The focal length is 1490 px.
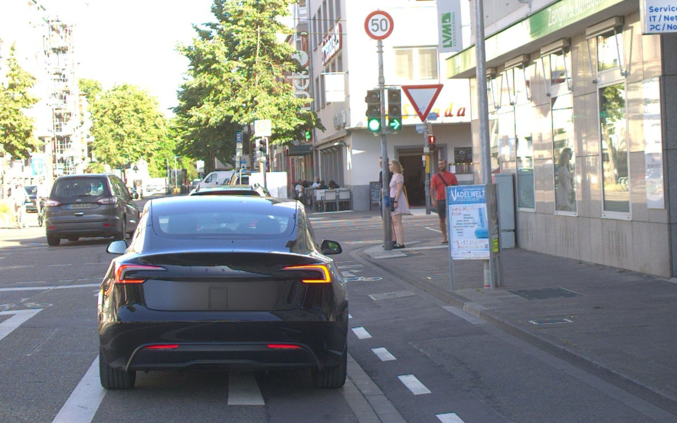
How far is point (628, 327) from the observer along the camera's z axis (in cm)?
1357

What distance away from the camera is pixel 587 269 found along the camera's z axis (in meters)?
21.3

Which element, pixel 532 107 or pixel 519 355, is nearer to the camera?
pixel 519 355

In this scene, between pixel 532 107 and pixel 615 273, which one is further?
pixel 532 107

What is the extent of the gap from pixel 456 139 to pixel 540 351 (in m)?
45.5

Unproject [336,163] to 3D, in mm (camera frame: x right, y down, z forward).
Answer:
(-130, -2384, 74199)

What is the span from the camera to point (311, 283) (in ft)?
33.3

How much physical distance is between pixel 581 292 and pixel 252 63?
149 ft

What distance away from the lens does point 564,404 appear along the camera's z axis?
32.9ft

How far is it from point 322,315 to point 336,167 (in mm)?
64016

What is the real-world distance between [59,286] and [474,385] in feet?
43.7

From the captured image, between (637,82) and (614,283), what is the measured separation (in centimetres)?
259

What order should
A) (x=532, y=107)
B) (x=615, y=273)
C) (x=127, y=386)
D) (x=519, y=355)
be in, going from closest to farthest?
(x=127, y=386) → (x=519, y=355) → (x=615, y=273) → (x=532, y=107)

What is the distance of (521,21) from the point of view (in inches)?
1027

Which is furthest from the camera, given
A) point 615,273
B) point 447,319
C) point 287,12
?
point 287,12

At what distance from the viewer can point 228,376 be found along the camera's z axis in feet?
33.1

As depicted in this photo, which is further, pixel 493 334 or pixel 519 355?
pixel 493 334

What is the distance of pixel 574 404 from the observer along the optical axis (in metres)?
9.81

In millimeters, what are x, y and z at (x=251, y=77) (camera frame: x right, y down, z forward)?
(-3604, -5542, 61787)

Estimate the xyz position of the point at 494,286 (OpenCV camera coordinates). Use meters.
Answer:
(1.99, 0.96, 19.08)

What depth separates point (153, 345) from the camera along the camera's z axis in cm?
1004

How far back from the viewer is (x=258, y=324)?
10.1 m

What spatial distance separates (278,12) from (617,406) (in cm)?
5289
